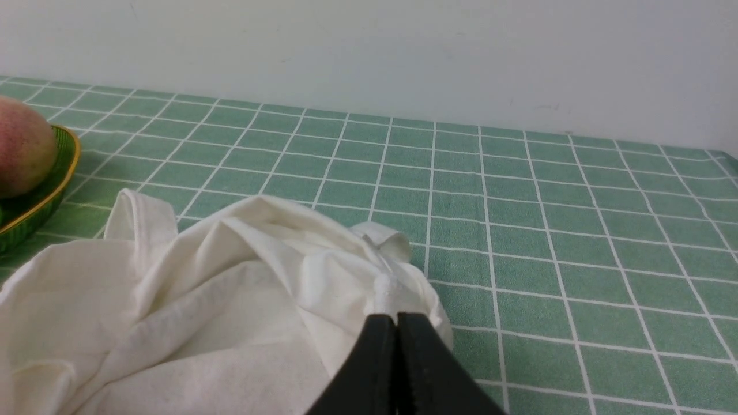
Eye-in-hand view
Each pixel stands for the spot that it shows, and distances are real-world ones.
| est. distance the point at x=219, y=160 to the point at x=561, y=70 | 0.336 meters. |
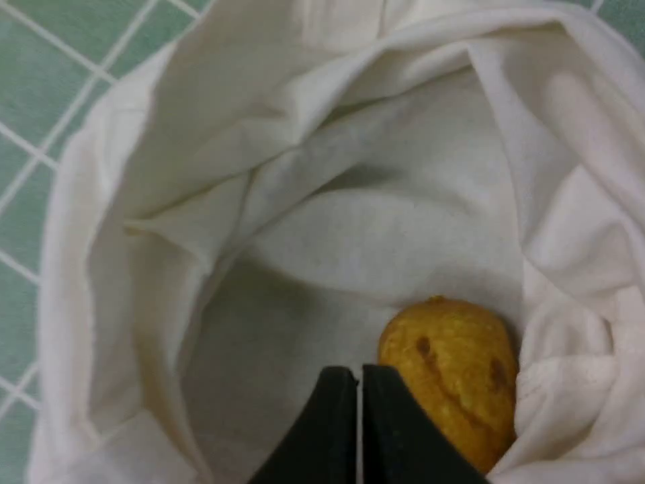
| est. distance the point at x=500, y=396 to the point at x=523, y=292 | 0.047 meters. |
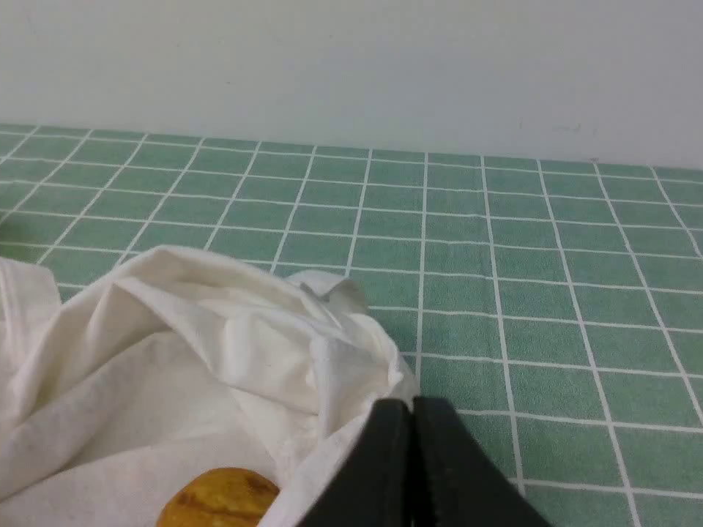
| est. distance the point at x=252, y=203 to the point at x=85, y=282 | 0.135 meters. |
